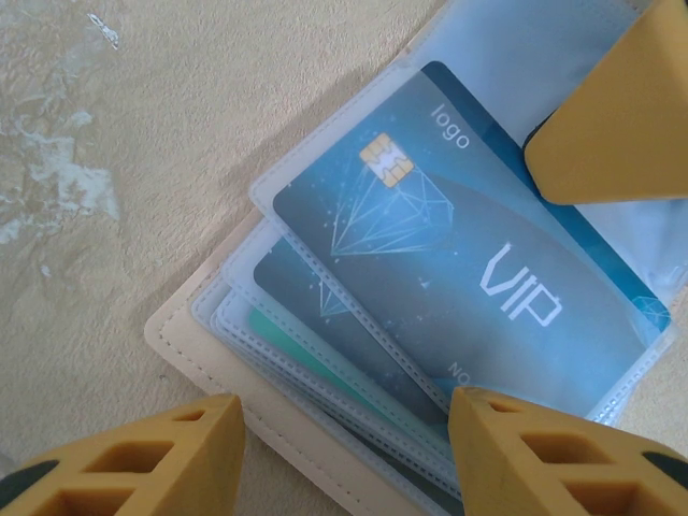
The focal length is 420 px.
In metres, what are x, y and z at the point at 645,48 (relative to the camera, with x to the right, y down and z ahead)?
(0.050, -0.034, 0.068)

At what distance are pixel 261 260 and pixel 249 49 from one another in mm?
61

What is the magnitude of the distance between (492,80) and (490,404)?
0.278 ft

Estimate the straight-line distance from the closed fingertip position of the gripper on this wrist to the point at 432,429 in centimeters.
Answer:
2.1

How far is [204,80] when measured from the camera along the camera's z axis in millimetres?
113

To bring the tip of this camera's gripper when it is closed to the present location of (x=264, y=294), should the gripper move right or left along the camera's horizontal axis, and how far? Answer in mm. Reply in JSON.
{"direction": "left", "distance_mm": 18}

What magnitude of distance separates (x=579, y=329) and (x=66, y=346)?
0.404 ft

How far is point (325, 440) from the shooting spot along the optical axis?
0.329 feet

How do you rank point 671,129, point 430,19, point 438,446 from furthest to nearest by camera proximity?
point 430,19 > point 438,446 > point 671,129

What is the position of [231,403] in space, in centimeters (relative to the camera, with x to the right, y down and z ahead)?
(-2.2, 3.0, 8.6)

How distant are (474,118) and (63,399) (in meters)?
0.12

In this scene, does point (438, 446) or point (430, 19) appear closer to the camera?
point (438, 446)

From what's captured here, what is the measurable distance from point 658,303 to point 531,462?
6.7 cm

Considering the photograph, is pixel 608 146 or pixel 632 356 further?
pixel 632 356

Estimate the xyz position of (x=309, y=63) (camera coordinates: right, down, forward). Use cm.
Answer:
(-0.9, -5.3, 11.6)

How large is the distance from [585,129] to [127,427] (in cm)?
10.5

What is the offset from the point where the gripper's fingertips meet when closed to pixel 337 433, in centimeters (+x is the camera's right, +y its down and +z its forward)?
(-0.1, 0.8, 0.5)

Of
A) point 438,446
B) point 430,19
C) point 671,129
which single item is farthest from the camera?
point 430,19

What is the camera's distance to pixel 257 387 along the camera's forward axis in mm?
102

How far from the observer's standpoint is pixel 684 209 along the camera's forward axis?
0.365 ft

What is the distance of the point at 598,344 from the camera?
0.10 metres

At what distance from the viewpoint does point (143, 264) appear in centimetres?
10.4

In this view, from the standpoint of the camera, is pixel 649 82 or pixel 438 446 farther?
pixel 438 446

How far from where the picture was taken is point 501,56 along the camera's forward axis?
116 mm

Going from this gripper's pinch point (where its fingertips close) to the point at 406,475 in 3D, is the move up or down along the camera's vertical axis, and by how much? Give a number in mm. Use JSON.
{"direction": "down", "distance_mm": 17}

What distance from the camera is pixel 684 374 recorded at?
113 mm

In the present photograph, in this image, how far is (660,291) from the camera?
0.11 m
